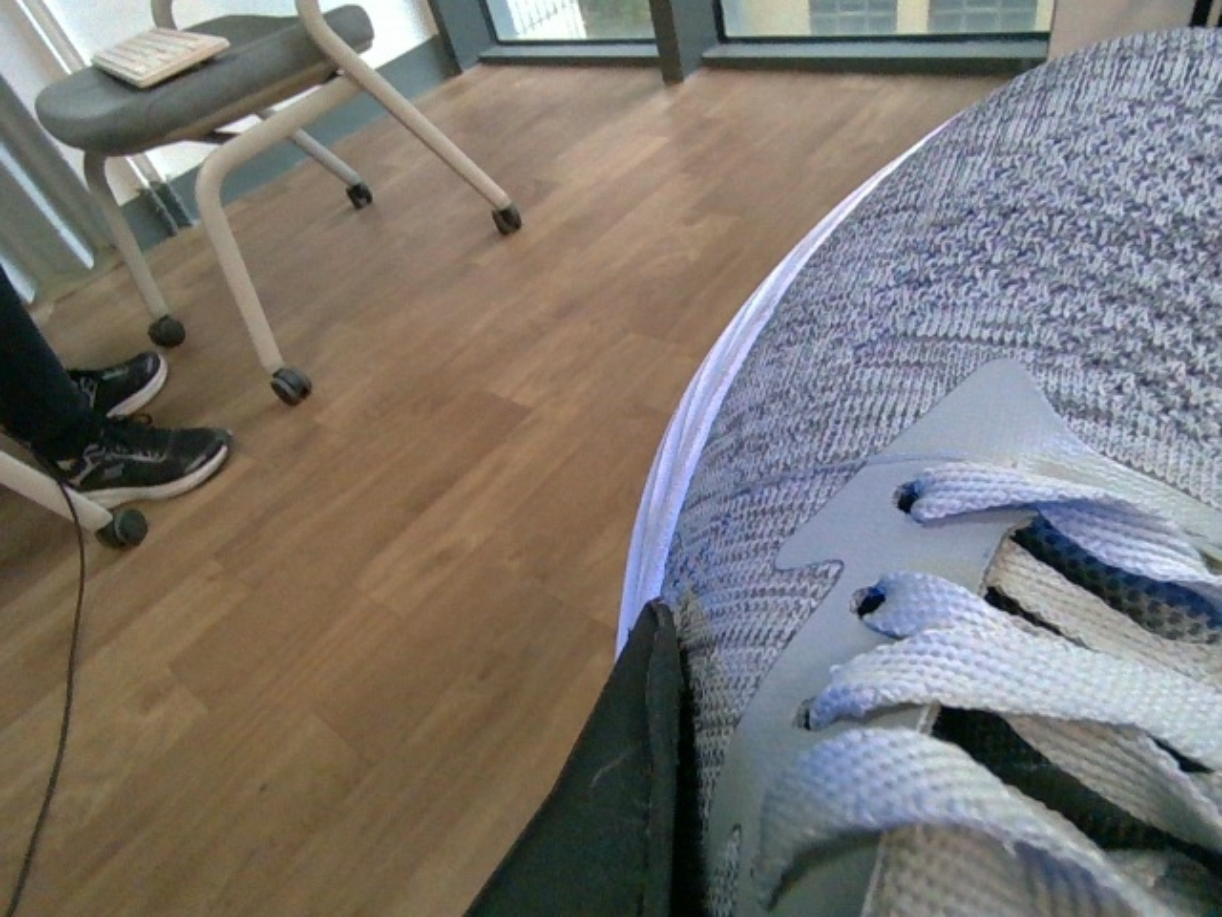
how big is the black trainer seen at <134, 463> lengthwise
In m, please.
0.237 m

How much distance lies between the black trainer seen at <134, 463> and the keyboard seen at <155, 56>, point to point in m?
0.550 m

